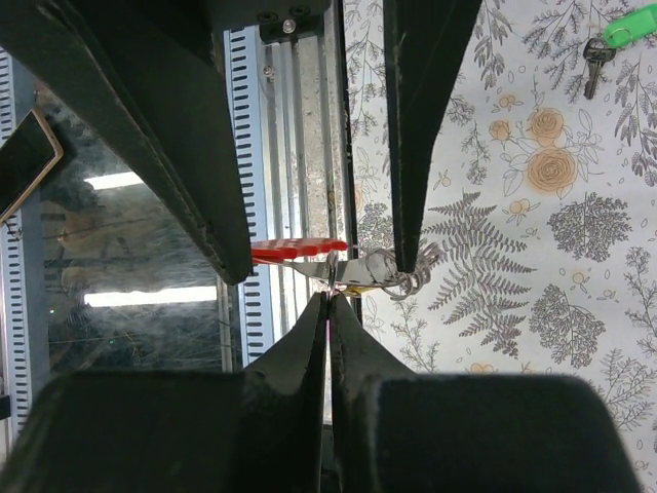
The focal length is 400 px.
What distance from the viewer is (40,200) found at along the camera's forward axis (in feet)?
1.772

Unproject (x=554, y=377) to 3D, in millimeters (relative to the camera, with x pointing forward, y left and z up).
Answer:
(35, -20, -11)

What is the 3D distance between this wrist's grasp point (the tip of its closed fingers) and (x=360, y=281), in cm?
1.5

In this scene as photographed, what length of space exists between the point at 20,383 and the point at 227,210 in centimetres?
62.5

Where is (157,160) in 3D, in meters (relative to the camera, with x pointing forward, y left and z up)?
(0.091, 0.040, 0.021)

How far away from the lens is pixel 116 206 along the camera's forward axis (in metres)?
0.501

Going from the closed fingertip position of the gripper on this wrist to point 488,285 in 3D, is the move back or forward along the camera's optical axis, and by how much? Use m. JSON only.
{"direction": "forward", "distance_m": 0.223}

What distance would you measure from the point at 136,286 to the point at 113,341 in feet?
0.264

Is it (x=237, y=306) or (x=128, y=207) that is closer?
(x=237, y=306)

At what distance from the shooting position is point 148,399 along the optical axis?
33mm

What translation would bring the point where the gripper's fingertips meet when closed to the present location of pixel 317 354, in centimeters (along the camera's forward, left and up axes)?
(-5.8, 0.3, -0.5)

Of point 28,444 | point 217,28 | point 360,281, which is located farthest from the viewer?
point 360,281

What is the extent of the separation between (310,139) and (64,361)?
44.1 centimetres

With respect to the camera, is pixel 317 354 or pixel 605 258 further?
pixel 605 258

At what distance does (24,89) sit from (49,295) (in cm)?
28.5

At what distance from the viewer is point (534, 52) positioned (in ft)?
1.176

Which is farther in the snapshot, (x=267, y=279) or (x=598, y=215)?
(x=267, y=279)

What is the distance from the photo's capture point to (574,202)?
1.150 feet

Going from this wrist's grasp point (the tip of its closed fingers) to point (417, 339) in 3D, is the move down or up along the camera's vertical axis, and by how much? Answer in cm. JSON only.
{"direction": "down", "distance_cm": 6.8}

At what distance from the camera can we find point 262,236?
1.446 ft

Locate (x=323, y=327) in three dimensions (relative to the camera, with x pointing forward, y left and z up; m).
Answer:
(0.111, 0.002, -0.021)

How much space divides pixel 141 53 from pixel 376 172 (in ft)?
1.092

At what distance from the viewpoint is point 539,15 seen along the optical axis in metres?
0.357

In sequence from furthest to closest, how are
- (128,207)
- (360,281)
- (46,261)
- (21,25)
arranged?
1. (46,261)
2. (128,207)
3. (360,281)
4. (21,25)

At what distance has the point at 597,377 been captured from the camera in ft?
1.136

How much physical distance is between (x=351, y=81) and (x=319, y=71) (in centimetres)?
3.8

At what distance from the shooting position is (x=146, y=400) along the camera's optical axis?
33mm
